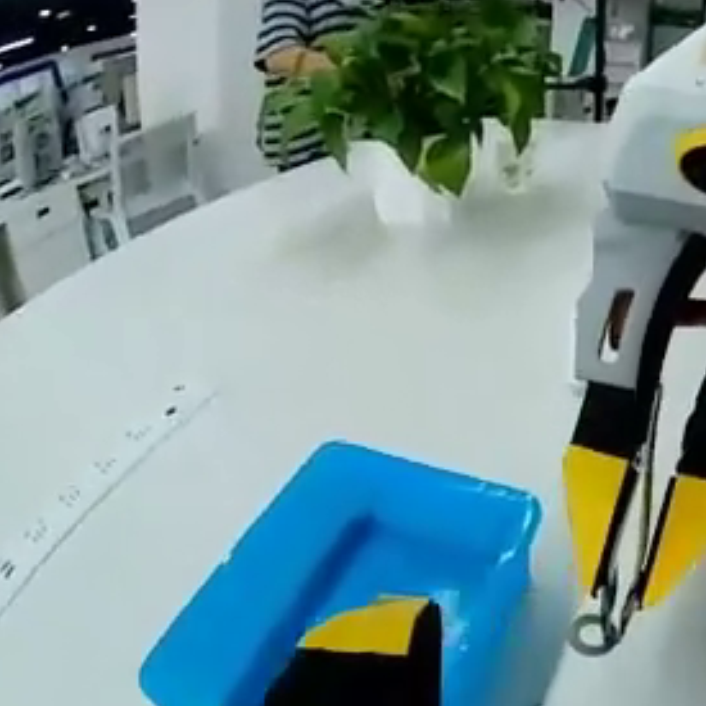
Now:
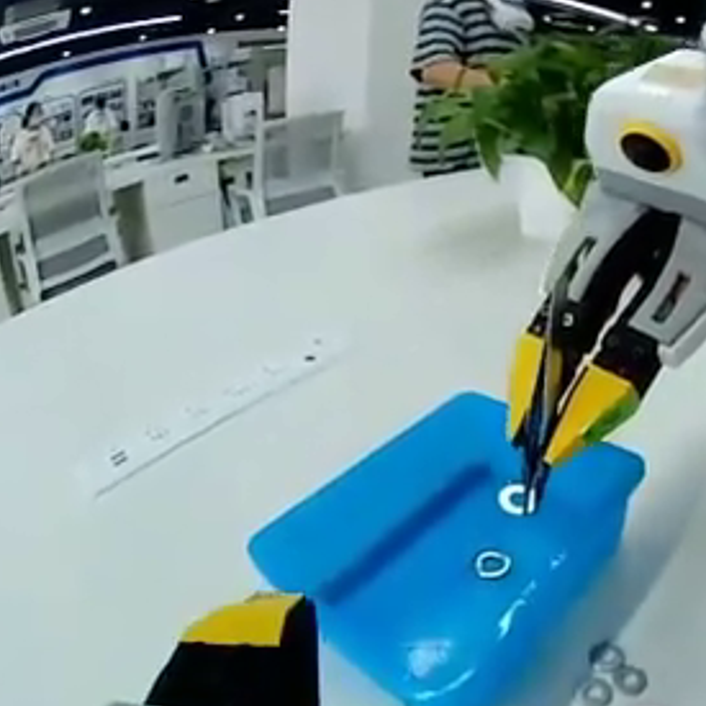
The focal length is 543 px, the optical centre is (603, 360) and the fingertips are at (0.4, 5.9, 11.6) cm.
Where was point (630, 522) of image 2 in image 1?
[536, 569]
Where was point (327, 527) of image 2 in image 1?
[221, 623]
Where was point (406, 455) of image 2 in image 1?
[287, 522]
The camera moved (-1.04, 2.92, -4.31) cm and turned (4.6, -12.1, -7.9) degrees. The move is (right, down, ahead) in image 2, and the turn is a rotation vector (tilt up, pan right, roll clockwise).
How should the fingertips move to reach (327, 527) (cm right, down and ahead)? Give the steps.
Same point in image 1: (221, 623)
Lens distortion: too large to triangulate
Depth by eye ≈ 23.3 cm
Right of the camera ≈ -13.6 cm
Down from the camera ≈ 8.2 cm
Offset = (right, down, depth) - fingertips = (-13.6, 8.2, 23.3) - (0.4, 5.9, 11.6) = (-14.0, 2.3, 11.7) cm
Is that point where the fingertips would close? no
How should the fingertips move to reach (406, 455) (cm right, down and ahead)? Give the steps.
Same point in image 1: (287, 522)
Lens distortion: too large to triangulate
Depth by eye ≈ 27.8 cm
Right of the camera ≈ -10.7 cm
Down from the camera ≈ 5.2 cm
Offset = (right, down, depth) - fingertips = (-10.7, 5.2, 27.8) - (0.4, 5.9, 11.6) = (-11.1, -0.7, 16.2) cm
Is that point where the fingertips would close? no
